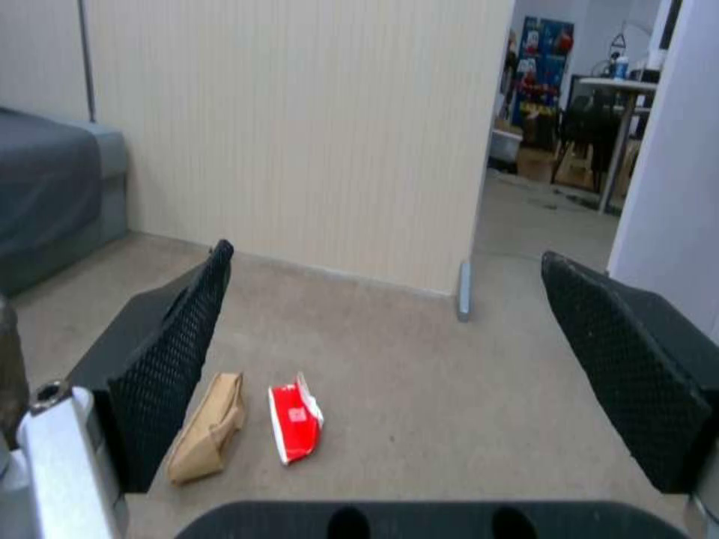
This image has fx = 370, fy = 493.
Input: In this picture, how far from the camera is the spot at pixel x=191, y=162, in m? Round it.
Output: 1.3
Input: distance from camera to the spot at pixel x=568, y=394, in m? Round it.
Output: 0.9
Input: what's the real distance the spot at pixel x=329, y=122 to the spot at pixel x=66, y=78
Use m. Round it.
Output: 0.9
Input: Which object lies further away from the lens, the spot at pixel x=401, y=46 or the spot at pixel x=592, y=220?
Output: spot at pixel x=592, y=220
Input: What's the camera depth reading for the spot at pixel x=66, y=78, in m? Round it.
Output: 1.2
Input: How far off is the spot at pixel x=329, y=122 from whoever took this picture, in m? Round it.
Output: 1.2
Input: What's the camera depth reading for the spot at pixel x=510, y=191, in m? Round it.
Output: 3.2
